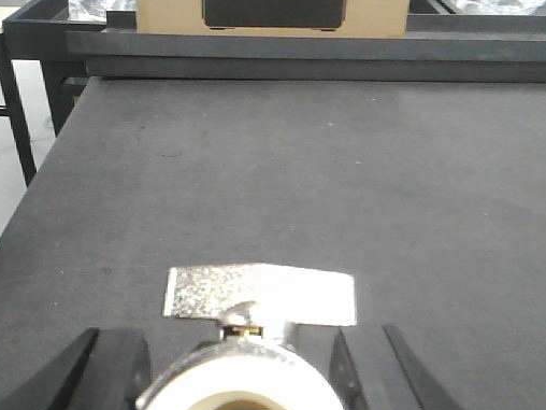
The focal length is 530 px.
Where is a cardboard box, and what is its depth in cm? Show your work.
Pixel: (310, 5)
Endpoints: (138, 5), (407, 5)
Size in pixels = 407 − 138 = 269 px
Real size ≈ 47.4 cm
Depth = focal length × real size ÷ size in pixels = 530 × 47.4 ÷ 269 = 93.4 cm
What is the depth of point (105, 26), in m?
1.075
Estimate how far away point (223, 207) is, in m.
0.644
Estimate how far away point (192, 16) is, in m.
0.940
